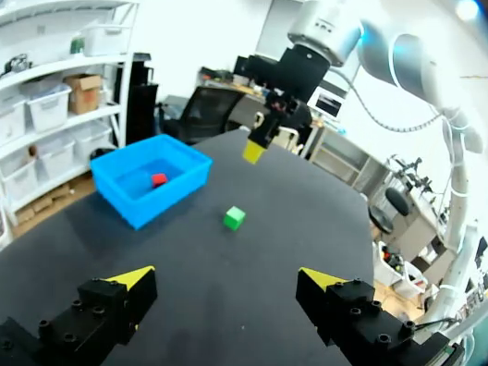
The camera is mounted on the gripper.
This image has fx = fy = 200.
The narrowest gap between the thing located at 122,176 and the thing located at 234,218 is 9.0 cm.
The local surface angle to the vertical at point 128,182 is 86 degrees.
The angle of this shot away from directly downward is 58 degrees.
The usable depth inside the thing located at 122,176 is 6.7 cm.
